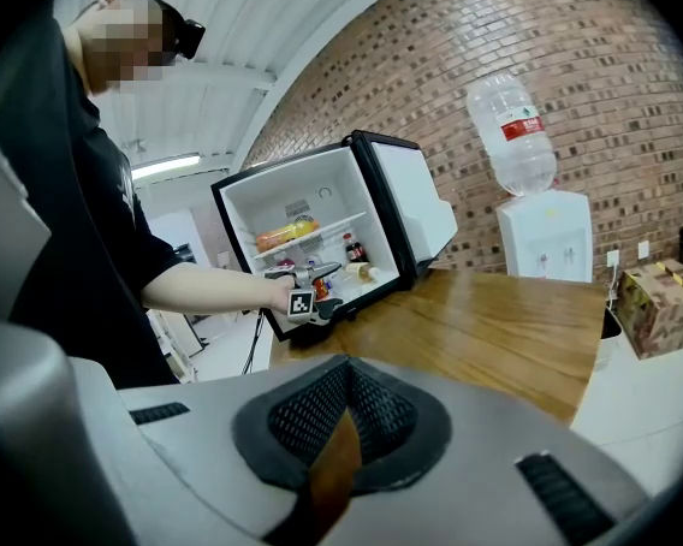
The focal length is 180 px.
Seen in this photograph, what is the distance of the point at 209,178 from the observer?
2738 millimetres

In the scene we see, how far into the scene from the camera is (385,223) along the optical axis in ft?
1.697

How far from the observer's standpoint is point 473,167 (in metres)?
0.783

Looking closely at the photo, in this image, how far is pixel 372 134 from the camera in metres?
0.451

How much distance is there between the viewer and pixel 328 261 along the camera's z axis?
71.1 cm

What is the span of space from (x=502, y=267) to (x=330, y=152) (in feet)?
3.834

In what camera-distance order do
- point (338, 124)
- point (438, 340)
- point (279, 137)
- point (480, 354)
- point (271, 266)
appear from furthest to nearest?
point (279, 137) > point (338, 124) > point (271, 266) > point (438, 340) > point (480, 354)

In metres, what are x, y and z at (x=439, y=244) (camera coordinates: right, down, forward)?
(0.311, -0.088, 0.526)

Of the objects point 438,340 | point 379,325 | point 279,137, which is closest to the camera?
point 438,340

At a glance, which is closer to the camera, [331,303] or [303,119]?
[331,303]

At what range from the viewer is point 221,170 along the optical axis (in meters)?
2.788

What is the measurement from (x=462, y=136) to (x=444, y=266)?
0.839 meters

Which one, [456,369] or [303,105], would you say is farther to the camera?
[303,105]

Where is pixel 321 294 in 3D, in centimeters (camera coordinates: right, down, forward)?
(-6.5, 6.8, 58.7)

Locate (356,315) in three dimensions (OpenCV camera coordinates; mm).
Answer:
(44, 129, 538)

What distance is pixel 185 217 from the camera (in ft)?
11.900

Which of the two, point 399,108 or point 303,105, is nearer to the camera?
point 399,108

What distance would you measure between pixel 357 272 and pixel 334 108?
4.640 feet

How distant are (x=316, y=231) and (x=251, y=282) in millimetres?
264

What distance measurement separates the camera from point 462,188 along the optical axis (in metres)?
0.874

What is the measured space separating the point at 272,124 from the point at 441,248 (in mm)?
2208

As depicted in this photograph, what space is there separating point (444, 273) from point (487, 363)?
1.238ft

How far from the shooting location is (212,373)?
2039 millimetres
